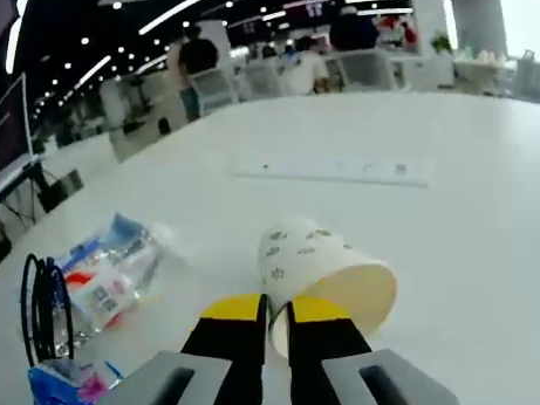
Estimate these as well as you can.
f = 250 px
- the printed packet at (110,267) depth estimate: 6 in
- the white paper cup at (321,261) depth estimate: 4 in
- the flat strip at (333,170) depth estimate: 13 in
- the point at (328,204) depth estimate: 10 in
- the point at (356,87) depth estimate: 67 in
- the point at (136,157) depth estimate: 25 in
